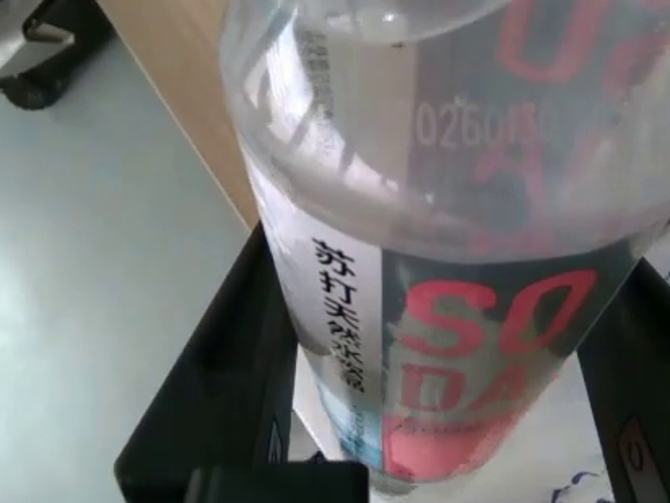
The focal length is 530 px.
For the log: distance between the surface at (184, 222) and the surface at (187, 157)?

182 mm

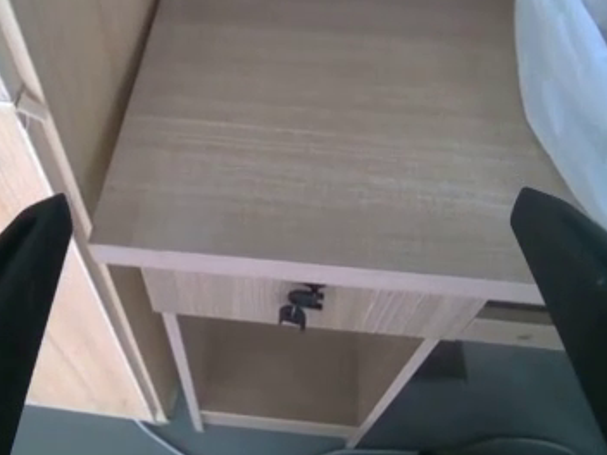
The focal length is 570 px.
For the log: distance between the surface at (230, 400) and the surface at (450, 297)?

556 mm

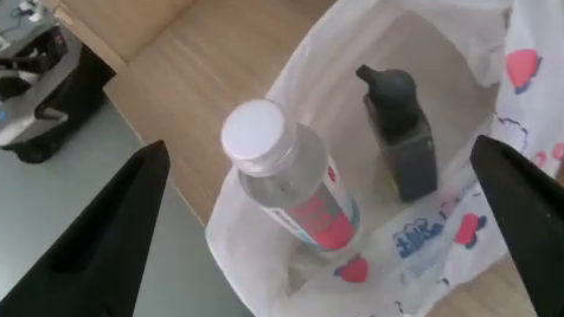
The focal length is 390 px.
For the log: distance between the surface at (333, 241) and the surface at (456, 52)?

228 mm

